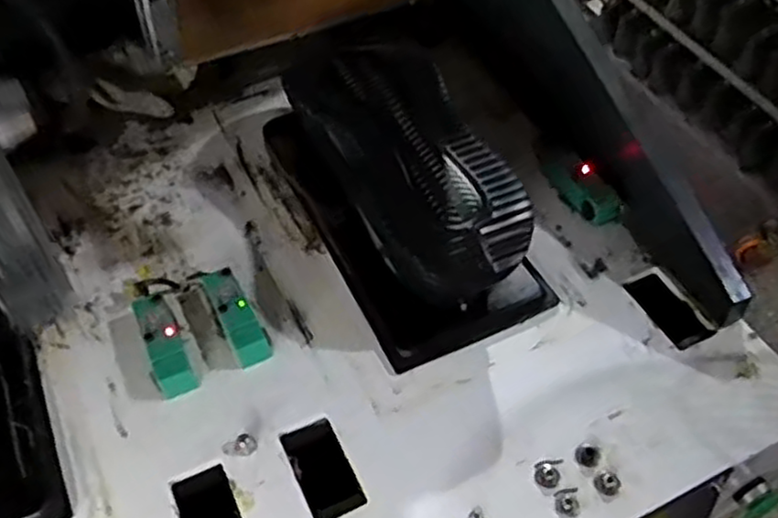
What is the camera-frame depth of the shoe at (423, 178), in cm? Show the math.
Opposite edges: (343, 53), (489, 290)
Physical size across the line of sight ~ 23.2 cm
Size in pixels = sqrt((489 - 343)**2 + (290 - 53)**2) = 278 px
Focal length ~ 730 px
Depth = focal length * physical size / size in pixels = 730 * 23.2 / 278 = 60.9 cm
